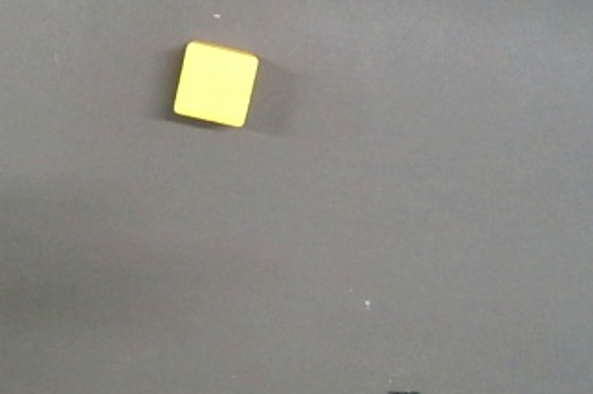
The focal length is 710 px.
How much is the width of the small yellow block at <215, 83> (mm)? Number only. 50
What's the z-distance of the small yellow block at <215, 83> from the camera (mm)? Number only. 487
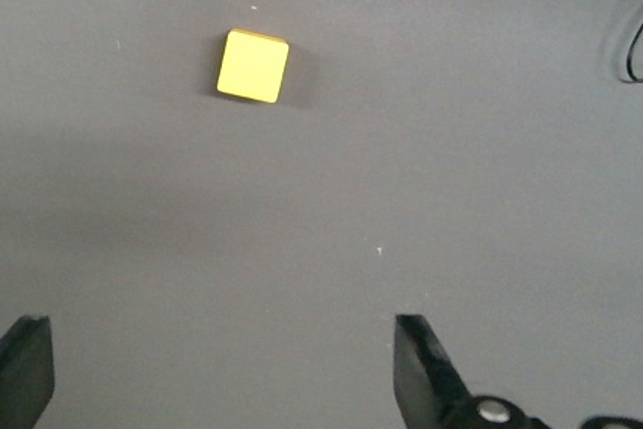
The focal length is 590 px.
What's the z-distance of the small yellow block at <254, 58> from the camera (mm)? Number only. 472
